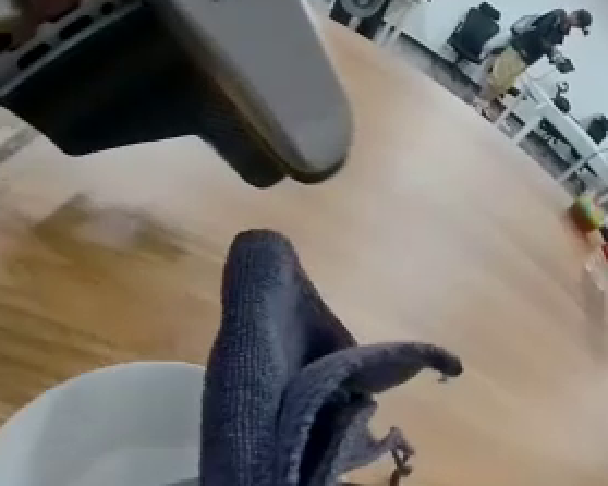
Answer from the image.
**Calculate the distance from the cloth at x=266, y=417 to pixel x=38, y=173.**
179 mm

**What's the depth of pixel x=38, y=173 in this frame?**
151 mm

**How far is the cloth at x=266, y=417 from where the picture was taken?**
73 mm

**Which one is closer to the lens, pixel x=421, y=66 or pixel x=27, y=173, in this image?**
Pixel x=27, y=173

**What distance separates pixel x=27, y=173 from pixel x=149, y=266?**
95 mm

